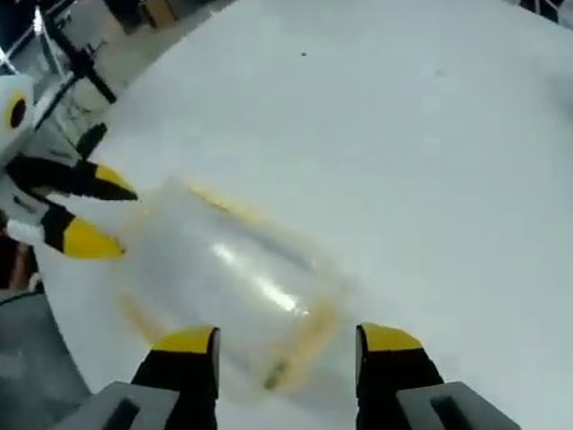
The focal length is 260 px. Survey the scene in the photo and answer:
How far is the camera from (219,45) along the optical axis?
49.8 cm

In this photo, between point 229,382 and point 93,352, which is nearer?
point 229,382

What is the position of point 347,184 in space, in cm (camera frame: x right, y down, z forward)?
(5.8, -2.9, 24.5)

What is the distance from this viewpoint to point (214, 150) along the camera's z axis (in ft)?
1.05

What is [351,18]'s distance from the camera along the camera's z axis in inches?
16.34

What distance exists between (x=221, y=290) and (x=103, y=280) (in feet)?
0.62

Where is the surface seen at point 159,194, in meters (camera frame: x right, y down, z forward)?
(-0.165, -0.025, 0.314)

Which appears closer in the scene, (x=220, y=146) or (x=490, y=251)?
(x=490, y=251)

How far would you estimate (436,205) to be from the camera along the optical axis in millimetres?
209

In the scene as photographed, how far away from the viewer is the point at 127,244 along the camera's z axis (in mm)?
294

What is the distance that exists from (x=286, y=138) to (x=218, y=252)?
0.15m

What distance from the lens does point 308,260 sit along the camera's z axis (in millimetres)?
222

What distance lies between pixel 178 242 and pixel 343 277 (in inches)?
6.98

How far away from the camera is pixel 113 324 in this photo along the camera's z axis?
24.6 cm

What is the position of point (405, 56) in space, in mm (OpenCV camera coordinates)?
(180, -235, 313)

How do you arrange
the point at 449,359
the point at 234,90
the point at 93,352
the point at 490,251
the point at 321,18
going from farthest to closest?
1. the point at 321,18
2. the point at 234,90
3. the point at 93,352
4. the point at 490,251
5. the point at 449,359

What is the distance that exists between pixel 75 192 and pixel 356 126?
30.0 cm

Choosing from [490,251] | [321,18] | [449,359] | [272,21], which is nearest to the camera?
[449,359]

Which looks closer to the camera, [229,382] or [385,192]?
[229,382]

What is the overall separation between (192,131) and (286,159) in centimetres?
17.1

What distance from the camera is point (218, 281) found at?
0.777 feet

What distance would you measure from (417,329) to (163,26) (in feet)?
18.03

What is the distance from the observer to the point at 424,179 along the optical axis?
0.22 m
